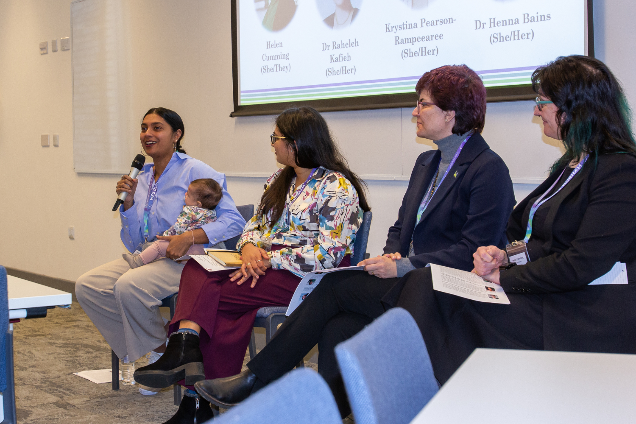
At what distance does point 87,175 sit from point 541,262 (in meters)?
4.16

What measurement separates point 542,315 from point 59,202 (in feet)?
15.2

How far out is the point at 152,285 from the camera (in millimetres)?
2574

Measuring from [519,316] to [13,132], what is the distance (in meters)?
5.49

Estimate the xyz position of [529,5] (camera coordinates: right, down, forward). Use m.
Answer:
(0.97, -0.95, 2.57)

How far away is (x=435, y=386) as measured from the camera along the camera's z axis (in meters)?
1.06

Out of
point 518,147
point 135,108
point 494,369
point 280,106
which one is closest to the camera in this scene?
point 494,369

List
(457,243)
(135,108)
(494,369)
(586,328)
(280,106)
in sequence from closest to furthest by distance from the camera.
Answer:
(494,369)
(586,328)
(457,243)
(280,106)
(135,108)

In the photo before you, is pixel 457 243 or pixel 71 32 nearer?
pixel 457 243

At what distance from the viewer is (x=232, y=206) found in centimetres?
292

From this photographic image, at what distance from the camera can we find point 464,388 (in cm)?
84

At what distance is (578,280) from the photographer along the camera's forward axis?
1.61 m

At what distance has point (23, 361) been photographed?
3.24 meters

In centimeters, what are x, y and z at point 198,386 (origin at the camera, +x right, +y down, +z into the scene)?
(-40, 58, 187)

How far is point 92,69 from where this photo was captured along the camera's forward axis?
4.66 metres

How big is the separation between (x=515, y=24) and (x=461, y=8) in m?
0.29

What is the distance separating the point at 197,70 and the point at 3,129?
9.80ft

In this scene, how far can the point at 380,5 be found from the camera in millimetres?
3025

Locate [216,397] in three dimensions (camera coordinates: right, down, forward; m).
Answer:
(-0.34, 0.62, 1.87)

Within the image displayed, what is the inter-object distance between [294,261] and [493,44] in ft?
4.70

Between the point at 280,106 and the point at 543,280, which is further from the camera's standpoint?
the point at 280,106

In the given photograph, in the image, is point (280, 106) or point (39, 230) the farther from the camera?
point (39, 230)

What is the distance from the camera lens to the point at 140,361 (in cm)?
320
